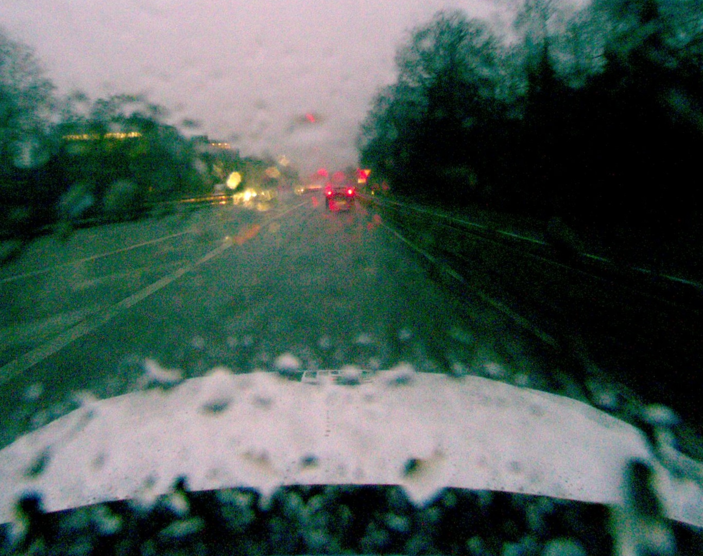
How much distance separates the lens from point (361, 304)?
22.7ft

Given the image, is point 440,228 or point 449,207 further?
point 449,207

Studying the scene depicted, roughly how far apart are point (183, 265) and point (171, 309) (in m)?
3.34

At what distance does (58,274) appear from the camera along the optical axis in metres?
9.96

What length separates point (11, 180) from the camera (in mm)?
32331

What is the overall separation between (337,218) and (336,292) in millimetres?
20029

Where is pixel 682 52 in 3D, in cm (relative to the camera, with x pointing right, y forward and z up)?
(1192, 1744, 796)

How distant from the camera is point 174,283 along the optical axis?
842 centimetres

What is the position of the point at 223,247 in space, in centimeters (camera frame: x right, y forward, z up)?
(-338, 1309, 80)

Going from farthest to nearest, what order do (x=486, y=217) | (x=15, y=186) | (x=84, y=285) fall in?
(x=15, y=186) > (x=486, y=217) > (x=84, y=285)

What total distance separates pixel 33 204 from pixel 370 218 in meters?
28.3

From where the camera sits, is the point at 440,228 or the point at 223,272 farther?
the point at 440,228

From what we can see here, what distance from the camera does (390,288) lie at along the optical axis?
7620mm

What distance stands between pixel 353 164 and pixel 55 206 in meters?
25.8

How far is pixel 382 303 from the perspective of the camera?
6587mm

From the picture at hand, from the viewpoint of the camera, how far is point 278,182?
71.2 m

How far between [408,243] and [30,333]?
9.26 m

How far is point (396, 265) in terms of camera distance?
969 cm

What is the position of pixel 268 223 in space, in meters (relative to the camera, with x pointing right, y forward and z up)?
(-3.41, 20.27, 2.21)

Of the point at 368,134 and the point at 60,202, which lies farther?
the point at 368,134

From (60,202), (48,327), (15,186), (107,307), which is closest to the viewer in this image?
(48,327)

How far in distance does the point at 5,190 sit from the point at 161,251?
27.1 m

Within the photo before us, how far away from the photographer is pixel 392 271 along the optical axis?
29.2 feet
